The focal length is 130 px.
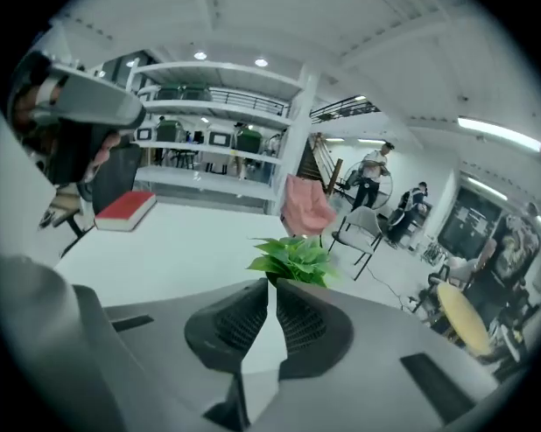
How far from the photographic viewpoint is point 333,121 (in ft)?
13.390

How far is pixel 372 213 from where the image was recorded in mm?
1443

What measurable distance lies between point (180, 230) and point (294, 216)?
4.397ft

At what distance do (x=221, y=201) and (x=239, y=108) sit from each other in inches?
58.04

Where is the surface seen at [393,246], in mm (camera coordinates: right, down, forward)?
(2939, 736, 2432)

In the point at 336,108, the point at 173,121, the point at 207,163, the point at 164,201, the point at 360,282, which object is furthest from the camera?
the point at 336,108

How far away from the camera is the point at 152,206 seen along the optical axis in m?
0.501

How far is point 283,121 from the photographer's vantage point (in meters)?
1.179

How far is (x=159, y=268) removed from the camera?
28.0 cm

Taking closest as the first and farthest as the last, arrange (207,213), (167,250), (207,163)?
(167,250) < (207,213) < (207,163)

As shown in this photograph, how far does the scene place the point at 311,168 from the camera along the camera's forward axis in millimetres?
4810

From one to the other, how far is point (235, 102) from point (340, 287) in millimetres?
6446

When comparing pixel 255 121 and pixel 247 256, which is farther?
pixel 255 121

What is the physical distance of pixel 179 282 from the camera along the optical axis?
0.268 meters

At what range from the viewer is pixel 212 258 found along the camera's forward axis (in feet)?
1.213

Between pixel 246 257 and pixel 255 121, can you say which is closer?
pixel 246 257

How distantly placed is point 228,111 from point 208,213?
120.9 cm

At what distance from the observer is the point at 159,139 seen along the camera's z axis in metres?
1.111

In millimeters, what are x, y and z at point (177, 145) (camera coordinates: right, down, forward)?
(-967, -726, 1104)

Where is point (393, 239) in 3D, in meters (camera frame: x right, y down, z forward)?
(3.010, 0.581, 2.507)

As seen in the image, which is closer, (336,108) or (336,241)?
(336,241)

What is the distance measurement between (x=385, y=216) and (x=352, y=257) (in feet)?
8.280

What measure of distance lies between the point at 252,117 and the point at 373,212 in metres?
1.844
